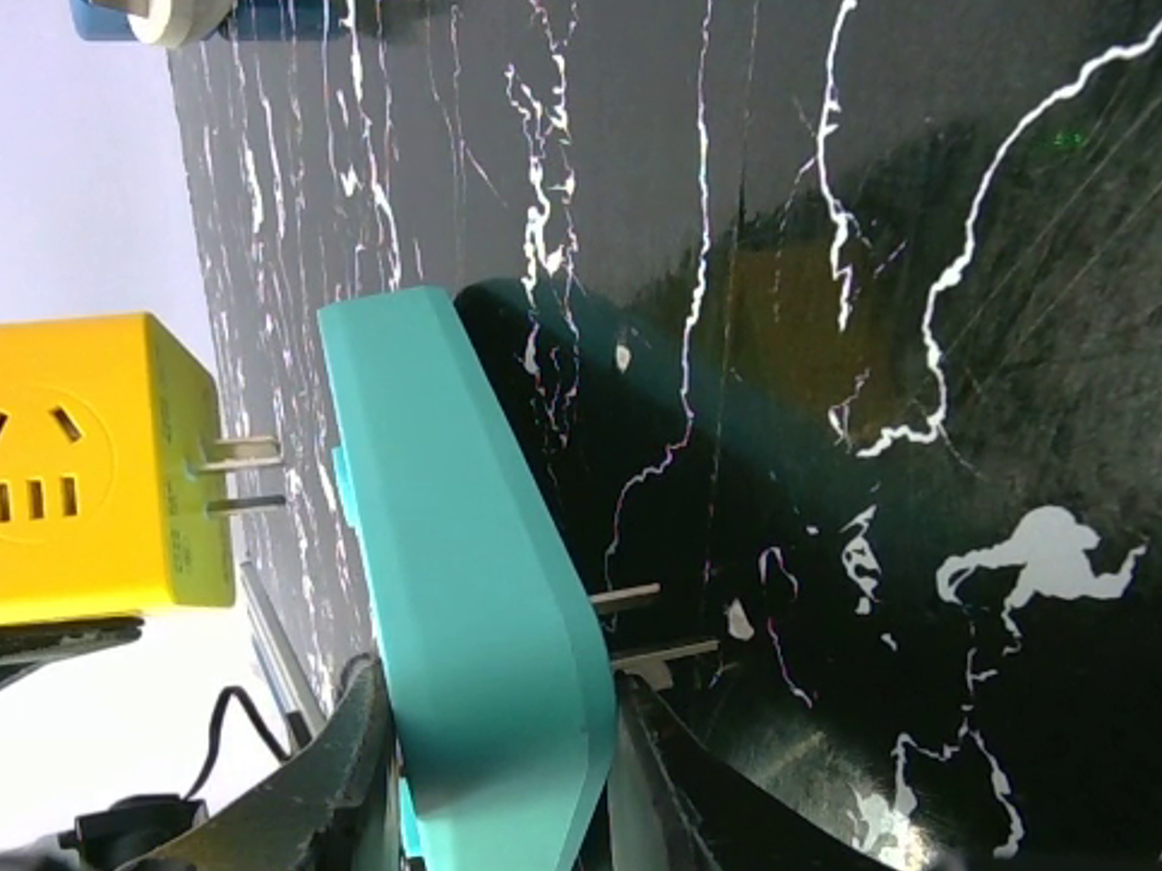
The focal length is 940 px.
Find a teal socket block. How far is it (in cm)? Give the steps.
Location: (498, 665)
Endpoints: (376, 621), (577, 576)
Size in the image = sqrt((577 - 376)^2 + (621 - 576)^2) = 206 px
Physical size ≈ 2.9 cm
Depth = focal length * physical size / size in the image = 940 * 2.9 / 206 = 13.2 cm
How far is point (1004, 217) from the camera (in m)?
0.088
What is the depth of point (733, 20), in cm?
11.7
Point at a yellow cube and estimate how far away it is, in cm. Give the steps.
Location: (32, 488)
Endpoints: (26, 324), (50, 621)
Size in the image = sqrt((50 - 26)^2 + (621 - 324)^2) = 298 px
Physical size ≈ 5.8 cm
Depth = focal length * physical size / size in the image = 940 * 5.8 / 298 = 18.3 cm
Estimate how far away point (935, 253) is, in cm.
9.7
